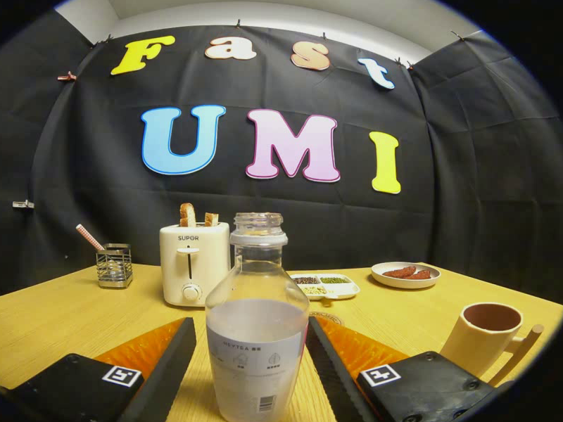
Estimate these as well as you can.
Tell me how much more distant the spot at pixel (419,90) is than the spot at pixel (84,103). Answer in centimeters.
approximately 46.2 centimeters
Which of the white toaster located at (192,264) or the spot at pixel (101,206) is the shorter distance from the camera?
the white toaster located at (192,264)
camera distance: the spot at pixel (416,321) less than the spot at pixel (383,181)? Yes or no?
yes
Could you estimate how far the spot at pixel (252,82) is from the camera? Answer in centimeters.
approximately 78.8 centimeters
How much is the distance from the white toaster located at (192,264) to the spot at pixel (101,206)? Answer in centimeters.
approximately 55.4 centimeters
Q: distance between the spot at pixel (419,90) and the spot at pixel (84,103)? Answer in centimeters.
approximately 178.7 centimeters
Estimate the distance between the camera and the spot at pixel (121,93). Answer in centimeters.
approximately 64.6 centimeters
